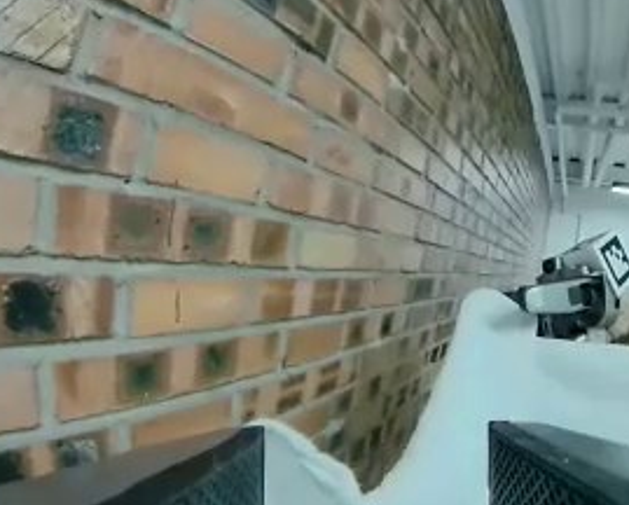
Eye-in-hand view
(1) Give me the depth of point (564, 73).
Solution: 178.1 cm
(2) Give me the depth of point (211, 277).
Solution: 32.2 cm
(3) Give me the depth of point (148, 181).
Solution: 26.3 cm
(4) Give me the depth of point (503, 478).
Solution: 7.4 cm
